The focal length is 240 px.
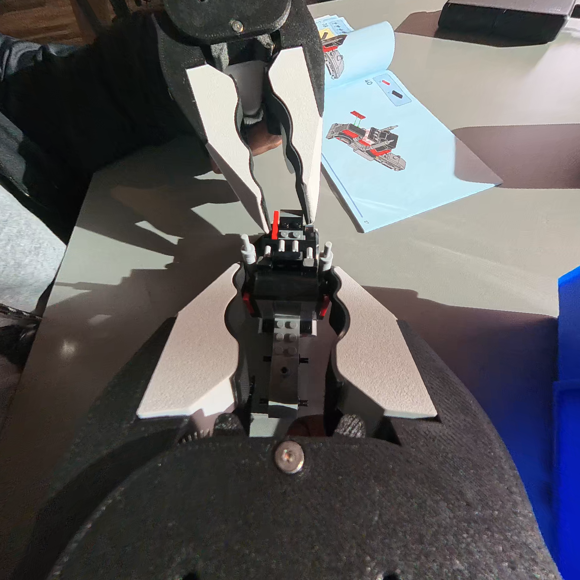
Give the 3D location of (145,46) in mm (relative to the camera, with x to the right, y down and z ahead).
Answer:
(-122, -205, 205)

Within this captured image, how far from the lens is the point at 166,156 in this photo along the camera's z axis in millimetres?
262

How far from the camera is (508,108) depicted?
23.9cm

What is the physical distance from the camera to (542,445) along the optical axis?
0.426 ft

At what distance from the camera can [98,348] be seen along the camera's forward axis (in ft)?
0.584

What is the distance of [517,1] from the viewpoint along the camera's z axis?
0.904 ft

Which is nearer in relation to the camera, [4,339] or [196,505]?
[196,505]

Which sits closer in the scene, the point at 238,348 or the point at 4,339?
the point at 238,348

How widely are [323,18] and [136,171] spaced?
35.5 centimetres

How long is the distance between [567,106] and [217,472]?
39.5 centimetres

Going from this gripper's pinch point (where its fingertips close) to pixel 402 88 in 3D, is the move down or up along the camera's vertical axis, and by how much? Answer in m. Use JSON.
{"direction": "up", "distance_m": 0.206}

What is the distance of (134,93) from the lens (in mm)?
226

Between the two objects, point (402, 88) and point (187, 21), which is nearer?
point (187, 21)

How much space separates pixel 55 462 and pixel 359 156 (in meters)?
0.325

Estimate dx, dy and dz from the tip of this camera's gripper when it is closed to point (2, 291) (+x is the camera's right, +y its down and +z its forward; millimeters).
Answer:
(-216, 16, 32)

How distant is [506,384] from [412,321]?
0.199 feet

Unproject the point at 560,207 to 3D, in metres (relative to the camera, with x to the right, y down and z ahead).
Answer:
(0.209, -0.064, 0.188)

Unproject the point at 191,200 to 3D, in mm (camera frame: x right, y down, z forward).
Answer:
(-94, -85, 231)

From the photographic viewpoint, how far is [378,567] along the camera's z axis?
0.038 metres

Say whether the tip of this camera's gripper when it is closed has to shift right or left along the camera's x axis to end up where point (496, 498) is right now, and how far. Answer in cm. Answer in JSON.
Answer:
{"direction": "right", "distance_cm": 4.3}

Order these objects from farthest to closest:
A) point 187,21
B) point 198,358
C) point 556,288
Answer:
1. point 556,288
2. point 187,21
3. point 198,358

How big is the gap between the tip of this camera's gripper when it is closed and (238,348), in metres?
0.082

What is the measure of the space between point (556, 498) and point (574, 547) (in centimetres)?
1.5

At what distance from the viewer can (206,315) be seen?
9.4 cm

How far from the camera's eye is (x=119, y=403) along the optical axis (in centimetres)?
6.3

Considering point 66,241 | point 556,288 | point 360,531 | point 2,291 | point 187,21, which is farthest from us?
point 66,241

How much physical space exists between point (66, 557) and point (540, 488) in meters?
0.191
